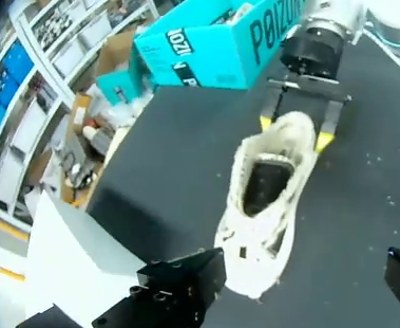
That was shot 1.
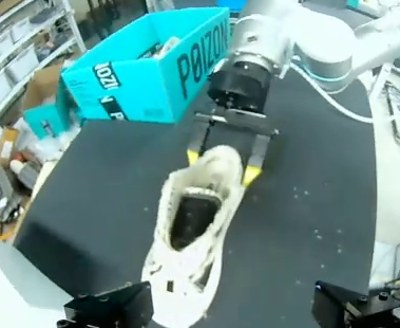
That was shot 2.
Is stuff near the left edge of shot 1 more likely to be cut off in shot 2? Yes
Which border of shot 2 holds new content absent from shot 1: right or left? Right
